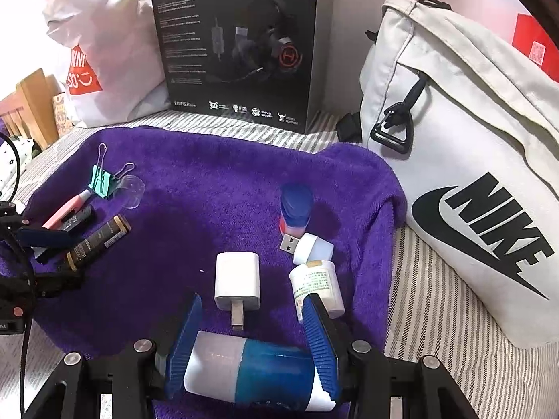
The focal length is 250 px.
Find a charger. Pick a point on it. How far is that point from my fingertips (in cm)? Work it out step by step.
Where the fingertips would meet: pixel (254, 303), depth: about 12.9 cm
Charger: pixel (237, 279), depth: about 13.8 cm
Forward = object depth - fingertip depth = 13.8 - 12.9 = 0.9 cm
Right of the fingertips: about -0.9 cm
Down from the fingertips: about -1.2 cm
Total distance = sqrt(forward^2 + right^2 + down^2) = sqrt(0.9^2 + (-0.9)^2 + (-1.2)^2) = 1.7 cm
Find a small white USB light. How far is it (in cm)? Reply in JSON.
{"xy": [307, 247], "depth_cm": 15.3}
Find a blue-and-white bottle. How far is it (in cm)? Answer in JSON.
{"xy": [255, 371], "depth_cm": 10.0}
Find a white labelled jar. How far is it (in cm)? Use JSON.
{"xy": [317, 283], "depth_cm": 13.4}
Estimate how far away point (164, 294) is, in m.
0.160
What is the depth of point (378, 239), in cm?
15.1
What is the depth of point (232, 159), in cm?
21.5
